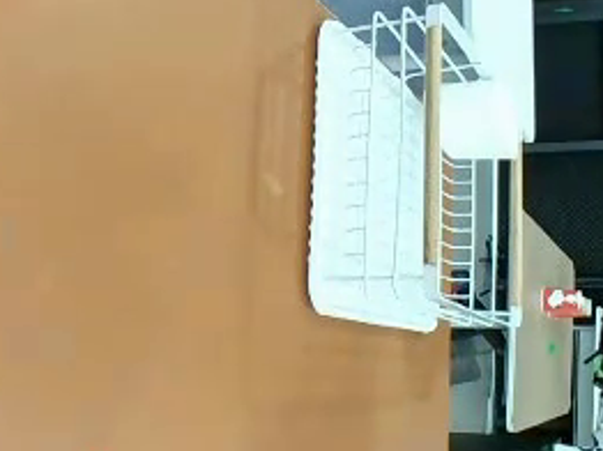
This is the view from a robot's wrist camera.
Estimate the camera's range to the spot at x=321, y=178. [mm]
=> About 862 mm.
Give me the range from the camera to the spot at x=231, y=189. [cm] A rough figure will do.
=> About 70 cm.
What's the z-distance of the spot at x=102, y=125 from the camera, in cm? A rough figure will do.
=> About 55 cm.
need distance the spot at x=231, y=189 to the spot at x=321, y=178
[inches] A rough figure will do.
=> About 7 in.
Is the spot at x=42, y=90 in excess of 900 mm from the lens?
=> No.
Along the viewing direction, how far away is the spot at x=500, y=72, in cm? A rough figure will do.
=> About 150 cm.
